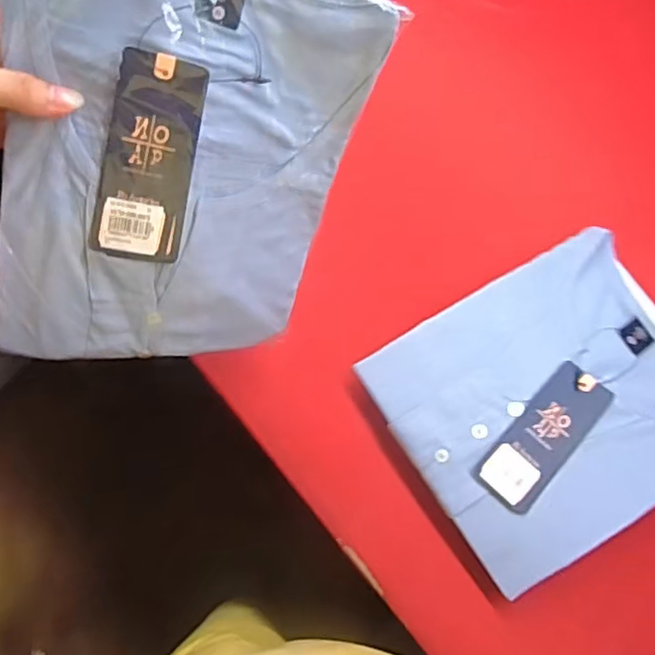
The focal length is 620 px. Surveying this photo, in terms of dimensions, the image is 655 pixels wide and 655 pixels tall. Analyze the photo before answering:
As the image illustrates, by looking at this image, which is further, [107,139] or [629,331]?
[629,331]

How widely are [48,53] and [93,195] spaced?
3.02 inches

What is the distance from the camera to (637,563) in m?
0.498

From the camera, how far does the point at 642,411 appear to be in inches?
19.78

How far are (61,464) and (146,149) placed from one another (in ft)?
3.417

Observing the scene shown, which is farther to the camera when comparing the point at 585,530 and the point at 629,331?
the point at 629,331

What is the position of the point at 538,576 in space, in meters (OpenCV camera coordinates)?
(0.151, 0.179, 0.463)

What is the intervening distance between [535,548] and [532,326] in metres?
0.171

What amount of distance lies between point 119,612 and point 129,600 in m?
0.027

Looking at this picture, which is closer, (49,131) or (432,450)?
(49,131)

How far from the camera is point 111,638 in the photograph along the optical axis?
1.169 metres

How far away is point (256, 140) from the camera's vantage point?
1.200ft

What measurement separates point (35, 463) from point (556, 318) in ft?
3.470

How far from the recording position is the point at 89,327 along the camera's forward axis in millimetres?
395

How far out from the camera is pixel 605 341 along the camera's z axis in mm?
519

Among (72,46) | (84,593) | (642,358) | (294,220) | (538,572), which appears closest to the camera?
(72,46)

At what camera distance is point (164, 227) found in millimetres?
364

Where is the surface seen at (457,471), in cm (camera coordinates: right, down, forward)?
(9.8, 10.9, 48.2)

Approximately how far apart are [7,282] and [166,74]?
16.2 cm

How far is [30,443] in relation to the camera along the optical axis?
3.877 ft

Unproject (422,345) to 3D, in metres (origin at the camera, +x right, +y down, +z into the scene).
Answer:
(0.077, 0.014, 0.518)

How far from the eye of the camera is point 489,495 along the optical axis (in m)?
0.476

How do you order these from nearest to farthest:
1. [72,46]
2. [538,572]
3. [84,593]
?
[72,46] < [538,572] < [84,593]
